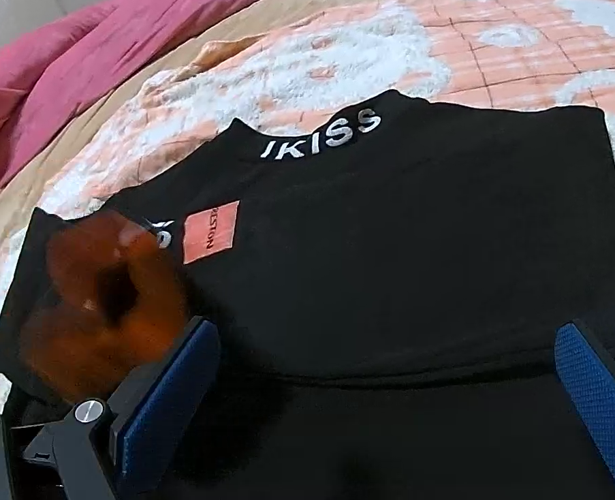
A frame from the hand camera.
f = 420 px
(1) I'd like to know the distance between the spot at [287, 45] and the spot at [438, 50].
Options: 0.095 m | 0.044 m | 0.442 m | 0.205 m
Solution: 0.205 m
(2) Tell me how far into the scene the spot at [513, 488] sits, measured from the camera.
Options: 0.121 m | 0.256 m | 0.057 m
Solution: 0.121 m
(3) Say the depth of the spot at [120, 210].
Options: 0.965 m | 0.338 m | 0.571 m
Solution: 0.338 m
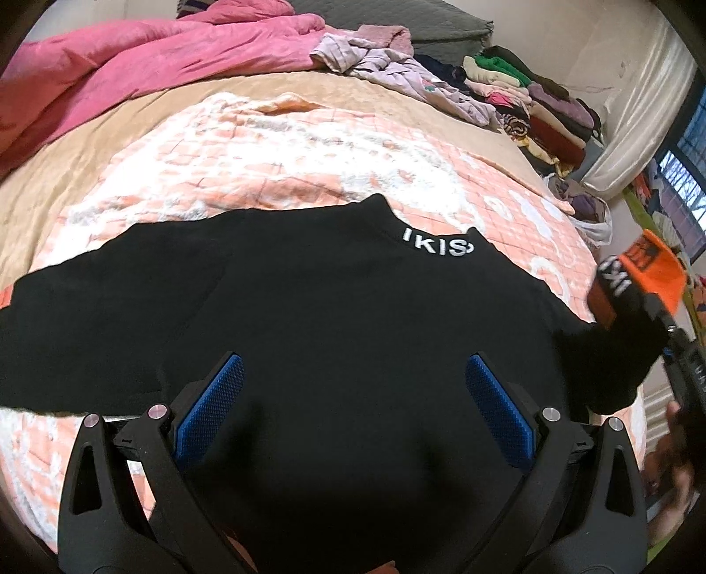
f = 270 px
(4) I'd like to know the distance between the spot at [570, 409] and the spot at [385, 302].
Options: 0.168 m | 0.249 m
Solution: 0.249 m
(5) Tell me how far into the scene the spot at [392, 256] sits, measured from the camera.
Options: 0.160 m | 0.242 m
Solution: 0.242 m
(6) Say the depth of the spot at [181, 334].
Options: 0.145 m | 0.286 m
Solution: 0.145 m
